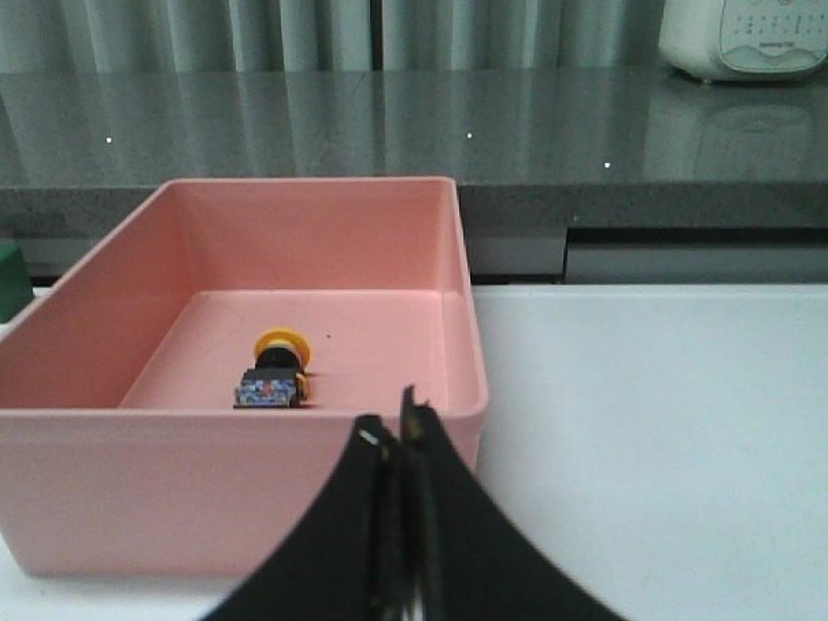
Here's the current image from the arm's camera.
Quick one: depth of the pink bin at pixel (107, 451)?
Options: 63.5 centimetres | 138.1 centimetres | 29.2 centimetres | 13.4 centimetres
29.2 centimetres
Align with the pink bin at pixel (107, 451): left or right?
Options: right | left
left
